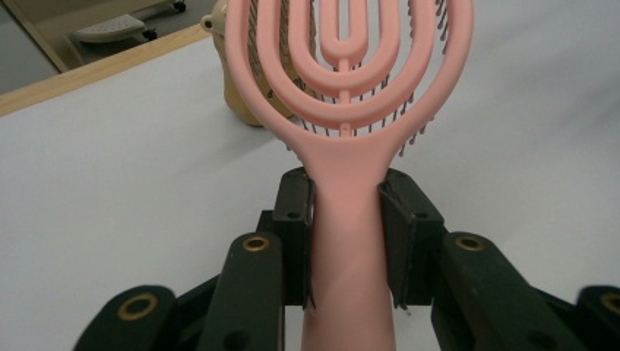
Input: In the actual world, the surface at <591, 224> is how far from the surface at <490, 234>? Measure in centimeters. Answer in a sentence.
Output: The Euclidean distance from the surface at <591, 224> to the surface at <490, 234> measures 5.9 centimeters.
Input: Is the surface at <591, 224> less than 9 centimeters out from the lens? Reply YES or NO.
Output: NO.
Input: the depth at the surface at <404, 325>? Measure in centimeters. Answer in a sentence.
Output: The z-distance from the camera to the surface at <404, 325> is 16.3 centimeters.
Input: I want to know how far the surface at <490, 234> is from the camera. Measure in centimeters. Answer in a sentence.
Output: The camera sees the surface at <490, 234> at a depth of 19.0 centimeters.
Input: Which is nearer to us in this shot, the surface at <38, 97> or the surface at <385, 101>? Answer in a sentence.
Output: Between the surface at <38, 97> and the surface at <385, 101>, the lens is nearest to the surface at <385, 101>.
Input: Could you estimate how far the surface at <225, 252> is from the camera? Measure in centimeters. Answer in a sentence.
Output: The distance between the camera and the surface at <225, 252> comes out to 20.0 centimeters.
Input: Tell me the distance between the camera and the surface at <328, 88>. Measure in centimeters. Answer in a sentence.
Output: The z-distance from the camera to the surface at <328, 88> is 8.2 centimeters.
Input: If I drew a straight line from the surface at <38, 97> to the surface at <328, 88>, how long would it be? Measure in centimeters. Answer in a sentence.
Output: The real-world distance between the surface at <38, 97> and the surface at <328, 88> is approximately 43.3 centimeters.
